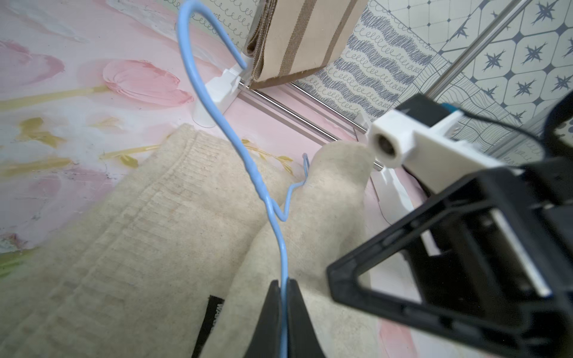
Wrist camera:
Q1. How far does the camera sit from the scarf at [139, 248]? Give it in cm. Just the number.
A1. 15

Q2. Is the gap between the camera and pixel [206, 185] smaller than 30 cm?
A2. Yes.

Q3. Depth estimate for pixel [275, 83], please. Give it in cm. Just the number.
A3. 36

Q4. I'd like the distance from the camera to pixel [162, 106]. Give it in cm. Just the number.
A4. 28

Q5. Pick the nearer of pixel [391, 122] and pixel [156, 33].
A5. pixel [391, 122]

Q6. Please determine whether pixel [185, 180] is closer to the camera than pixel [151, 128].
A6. Yes.

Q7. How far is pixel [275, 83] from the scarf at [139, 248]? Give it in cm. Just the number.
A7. 30

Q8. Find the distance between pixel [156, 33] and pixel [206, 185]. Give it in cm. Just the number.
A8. 38

